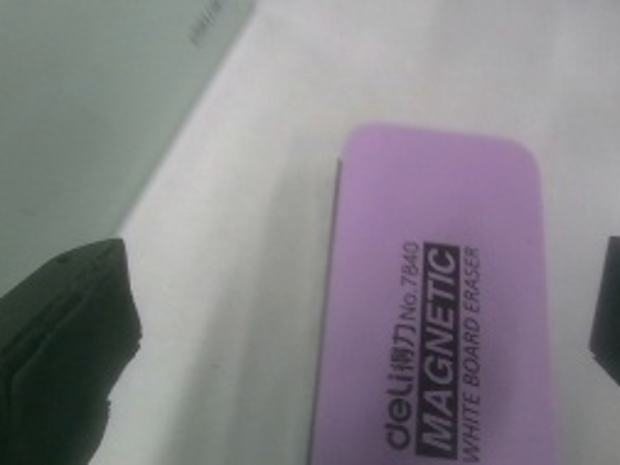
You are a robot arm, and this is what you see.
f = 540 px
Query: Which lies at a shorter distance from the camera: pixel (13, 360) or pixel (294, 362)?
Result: Pixel (13, 360)
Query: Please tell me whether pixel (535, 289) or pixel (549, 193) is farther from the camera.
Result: Pixel (549, 193)
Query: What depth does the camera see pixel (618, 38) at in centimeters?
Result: 19.0 cm
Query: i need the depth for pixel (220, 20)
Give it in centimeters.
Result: 16.6 cm
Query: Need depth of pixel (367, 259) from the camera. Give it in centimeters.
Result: 12.3 cm
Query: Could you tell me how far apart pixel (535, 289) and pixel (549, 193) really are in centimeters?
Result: 5.4 cm
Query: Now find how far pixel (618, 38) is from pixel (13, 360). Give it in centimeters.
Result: 21.1 cm
